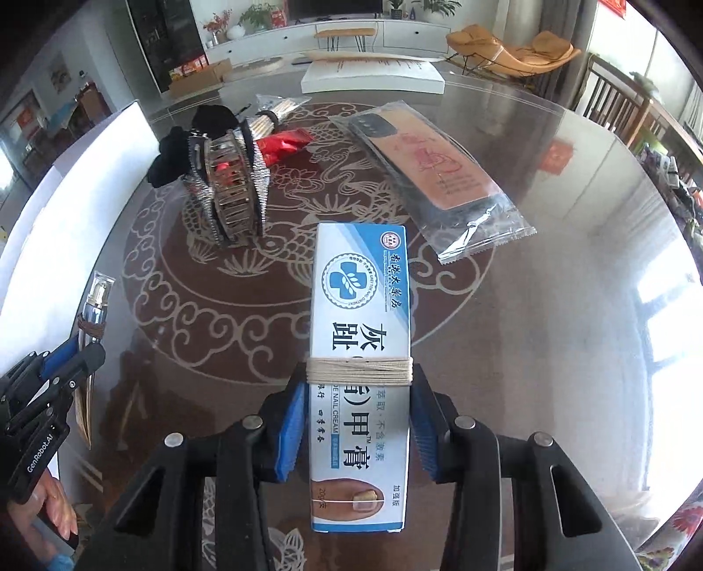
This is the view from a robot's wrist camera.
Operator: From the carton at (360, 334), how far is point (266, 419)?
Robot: 5.0 centimetres
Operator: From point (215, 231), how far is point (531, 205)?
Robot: 26.4 centimetres
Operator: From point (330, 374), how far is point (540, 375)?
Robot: 13.3 centimetres
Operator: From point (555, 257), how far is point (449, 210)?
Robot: 10.0 centimetres
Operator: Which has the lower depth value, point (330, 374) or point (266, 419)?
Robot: Point (266, 419)
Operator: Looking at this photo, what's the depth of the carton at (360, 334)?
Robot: 10.9 centimetres
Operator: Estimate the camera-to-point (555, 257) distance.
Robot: 17.4 centimetres
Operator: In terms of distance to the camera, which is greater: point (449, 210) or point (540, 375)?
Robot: Point (449, 210)
